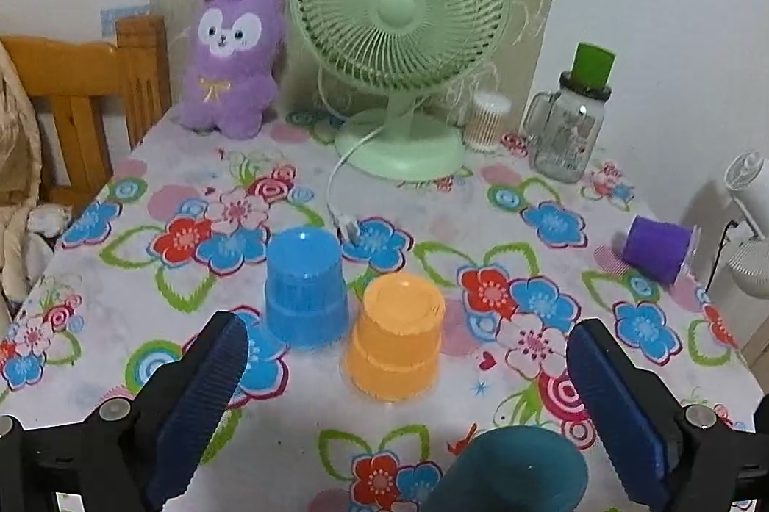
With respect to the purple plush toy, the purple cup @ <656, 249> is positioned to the right in the frame.
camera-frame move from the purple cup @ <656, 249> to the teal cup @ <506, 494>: 0.232 meters left, 0.067 meters down and 0.276 meters back
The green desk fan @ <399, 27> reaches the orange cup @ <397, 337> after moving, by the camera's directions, 0.000 meters left, 0.245 meters down and 0.141 meters back.
